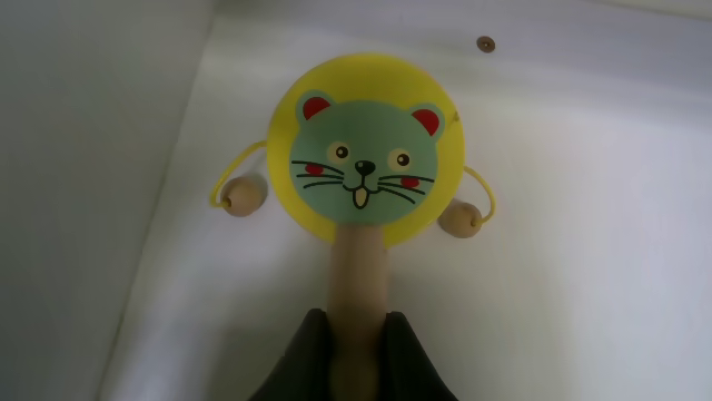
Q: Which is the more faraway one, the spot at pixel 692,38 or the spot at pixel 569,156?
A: the spot at pixel 692,38
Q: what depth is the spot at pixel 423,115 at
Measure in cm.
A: 9.3 centimetres
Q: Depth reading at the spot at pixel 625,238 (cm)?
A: 12.5 centimetres
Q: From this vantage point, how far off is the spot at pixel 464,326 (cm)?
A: 10.8 centimetres
